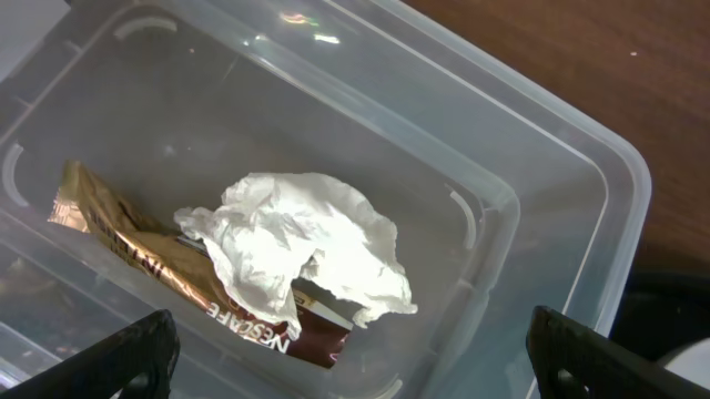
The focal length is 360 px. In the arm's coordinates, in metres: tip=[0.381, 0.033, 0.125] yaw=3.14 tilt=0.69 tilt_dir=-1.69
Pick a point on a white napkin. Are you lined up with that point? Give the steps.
White napkin: pixel (294, 226)
Where the gripper would land if it went straight down: (336, 304)
Gap right in the image: about -0.021 m
Gap up in the image: about 0.038 m
Image right, in the arm's axes = (cos(yaw), sin(yaw)) = (cos(3.14), sin(3.14)) = (-1.000, 0.002)
Image up, in the arm's axes = (-sin(yaw), cos(yaw)) = (-0.002, -1.000)
Move = gap right * image right + gap up * image up = -0.021 * (-1.000, 0.002) + 0.038 * (-0.002, -1.000) = (0.021, -0.038) m
New position = tip + move = (0.381, 0.033) + (0.021, -0.038) = (0.402, -0.005) m
Distance to move = sqrt(0.021^2 + (-0.038)^2) = 0.043 m
Lined up (within 0.02 m)? 0.043 >= 0.02, so no
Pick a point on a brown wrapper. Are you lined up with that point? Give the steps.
Brown wrapper: pixel (92, 210)
Where the gripper would land if it went straight down: (336, 304)
Gap right in the image: about -0.128 m
Gap up in the image: about 0.048 m
Image right, in the arm's axes = (cos(yaw), sin(yaw)) = (cos(3.14), sin(3.14)) = (-1.000, 0.002)
Image up, in the arm's axes = (-sin(yaw), cos(yaw)) = (-0.002, -1.000)
Move = gap right * image right + gap up * image up = -0.128 * (-1.000, 0.002) + 0.048 * (-0.002, -1.000) = (0.128, -0.048) m
New position = tip + move = (0.381, 0.033) + (0.128, -0.048) = (0.509, -0.015) m
Distance to move = sqrt(0.128^2 + (-0.048)^2) = 0.137 m
Lined up (within 0.02 m)? 0.137 >= 0.02, so no
